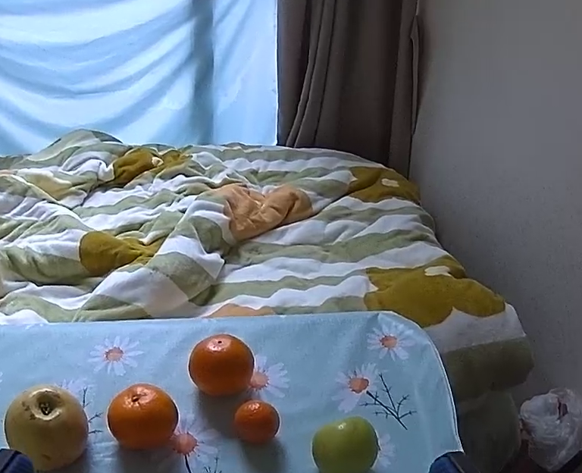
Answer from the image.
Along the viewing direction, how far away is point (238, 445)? 36.1 cm
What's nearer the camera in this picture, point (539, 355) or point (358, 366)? point (358, 366)
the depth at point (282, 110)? 155.1 cm
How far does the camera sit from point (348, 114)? 154.2 cm
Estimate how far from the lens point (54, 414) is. 30.5 cm
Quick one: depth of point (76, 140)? 132.7 cm
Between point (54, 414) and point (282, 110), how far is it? 137.7 cm
